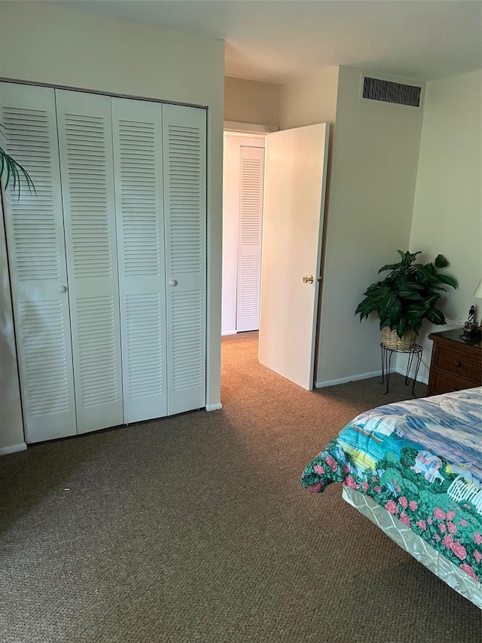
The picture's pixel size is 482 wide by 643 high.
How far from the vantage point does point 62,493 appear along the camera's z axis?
2.43 meters

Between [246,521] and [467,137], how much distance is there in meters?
3.14

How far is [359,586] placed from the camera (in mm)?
1907

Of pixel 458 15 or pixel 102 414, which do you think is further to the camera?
pixel 102 414

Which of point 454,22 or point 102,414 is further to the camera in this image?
point 102,414

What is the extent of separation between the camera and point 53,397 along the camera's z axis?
287 centimetres

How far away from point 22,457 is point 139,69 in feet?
7.85

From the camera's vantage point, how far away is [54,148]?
2564 mm

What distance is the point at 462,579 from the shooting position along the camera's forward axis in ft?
5.36

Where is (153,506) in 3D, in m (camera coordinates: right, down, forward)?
(-0.45, 0.94, 2.35)

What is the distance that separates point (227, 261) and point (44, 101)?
2981 millimetres

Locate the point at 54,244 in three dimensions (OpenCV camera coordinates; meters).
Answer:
(-1.09, -0.45, 2.68)

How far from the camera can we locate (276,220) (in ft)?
13.0

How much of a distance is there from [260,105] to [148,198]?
1.63 metres

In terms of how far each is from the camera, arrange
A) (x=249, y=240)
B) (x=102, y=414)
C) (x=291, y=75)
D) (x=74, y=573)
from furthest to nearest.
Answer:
(x=249, y=240), (x=291, y=75), (x=102, y=414), (x=74, y=573)

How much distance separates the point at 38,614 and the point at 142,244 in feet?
6.56

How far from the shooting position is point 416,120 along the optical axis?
3750mm

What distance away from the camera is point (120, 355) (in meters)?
3.03

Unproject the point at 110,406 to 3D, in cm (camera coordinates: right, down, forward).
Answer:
(-88, 57, 308)

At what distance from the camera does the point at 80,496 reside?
7.92ft

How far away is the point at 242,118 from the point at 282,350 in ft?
6.55

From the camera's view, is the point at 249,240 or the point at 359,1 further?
the point at 249,240

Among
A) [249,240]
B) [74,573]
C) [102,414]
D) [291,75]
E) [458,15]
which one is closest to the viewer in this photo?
[74,573]
